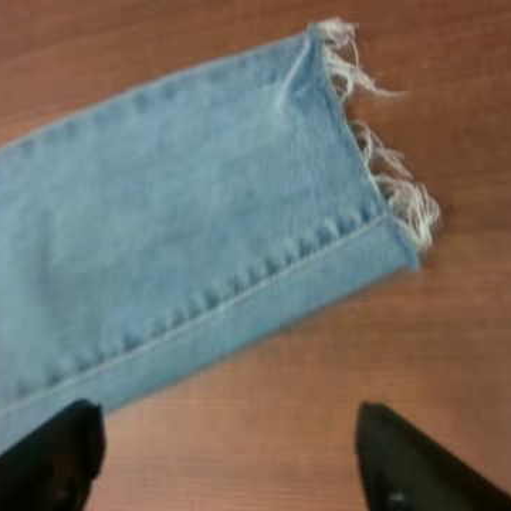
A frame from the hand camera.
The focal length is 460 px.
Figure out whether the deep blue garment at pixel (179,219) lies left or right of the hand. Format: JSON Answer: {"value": "left"}
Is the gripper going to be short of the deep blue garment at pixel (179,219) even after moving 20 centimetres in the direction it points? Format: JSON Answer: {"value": false}
